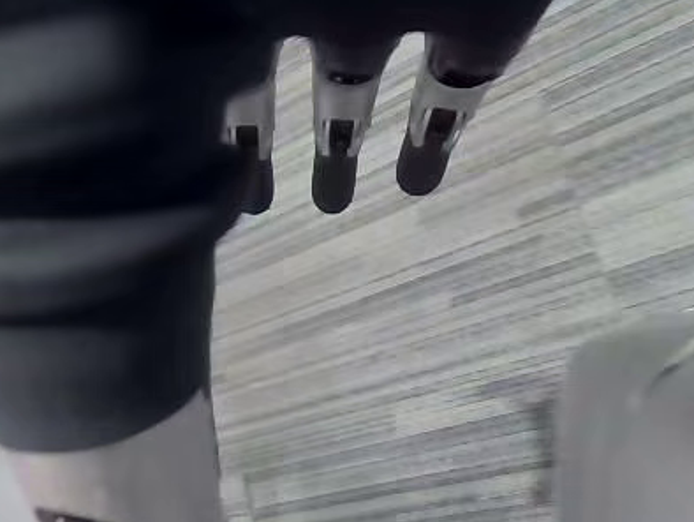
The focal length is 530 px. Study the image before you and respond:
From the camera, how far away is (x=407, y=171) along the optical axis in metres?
0.190

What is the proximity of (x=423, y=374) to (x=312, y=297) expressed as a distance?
188 millimetres

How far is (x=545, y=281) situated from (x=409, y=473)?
0.930 ft

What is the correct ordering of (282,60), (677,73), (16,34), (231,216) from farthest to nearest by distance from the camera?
(282,60), (677,73), (231,216), (16,34)

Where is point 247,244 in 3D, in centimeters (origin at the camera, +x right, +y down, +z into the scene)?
(-15.3, -2.7, 80.7)

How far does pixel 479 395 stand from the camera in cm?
65.3

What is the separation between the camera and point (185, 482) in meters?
0.066

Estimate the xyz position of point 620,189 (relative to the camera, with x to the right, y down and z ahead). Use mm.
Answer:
(293, -74, 642)

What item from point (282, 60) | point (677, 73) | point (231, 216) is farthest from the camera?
point (282, 60)

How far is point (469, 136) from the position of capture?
2.340ft

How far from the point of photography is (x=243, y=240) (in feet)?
2.660

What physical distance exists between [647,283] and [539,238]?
11.7cm

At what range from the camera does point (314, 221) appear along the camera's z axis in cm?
77.2

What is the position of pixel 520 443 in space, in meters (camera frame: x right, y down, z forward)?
(0.200, 0.213, 0.628)

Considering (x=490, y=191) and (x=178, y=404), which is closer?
(x=178, y=404)

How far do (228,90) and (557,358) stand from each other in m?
0.641

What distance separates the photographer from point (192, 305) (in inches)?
2.41

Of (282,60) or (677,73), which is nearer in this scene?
(677,73)

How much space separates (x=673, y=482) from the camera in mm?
194

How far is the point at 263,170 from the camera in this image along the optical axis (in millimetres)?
148

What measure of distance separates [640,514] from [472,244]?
0.499 m

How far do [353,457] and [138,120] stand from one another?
0.702 m

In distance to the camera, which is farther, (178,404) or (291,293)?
(291,293)
